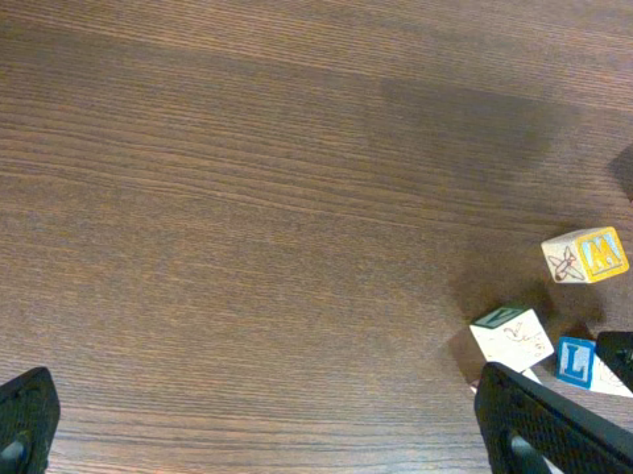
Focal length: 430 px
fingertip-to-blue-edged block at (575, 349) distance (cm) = 27.1
